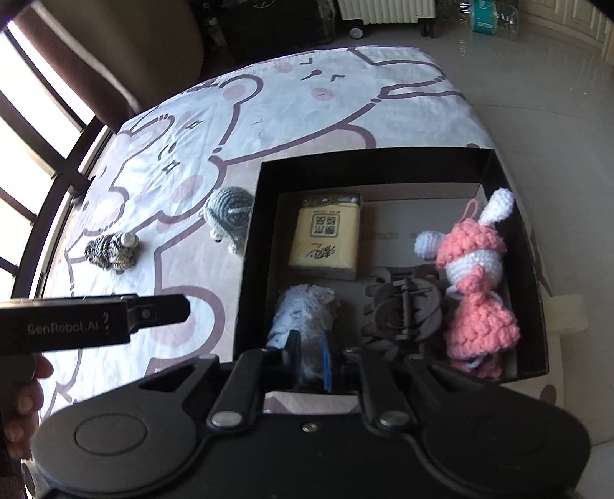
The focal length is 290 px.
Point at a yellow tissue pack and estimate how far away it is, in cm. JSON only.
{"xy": [325, 245], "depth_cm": 22.4}
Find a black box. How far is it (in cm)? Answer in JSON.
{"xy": [448, 172], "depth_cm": 21.5}
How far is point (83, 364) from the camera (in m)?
0.271
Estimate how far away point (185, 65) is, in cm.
71.3
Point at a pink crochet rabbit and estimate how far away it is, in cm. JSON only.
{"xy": [482, 328], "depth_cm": 14.5}
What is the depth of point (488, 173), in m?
0.197
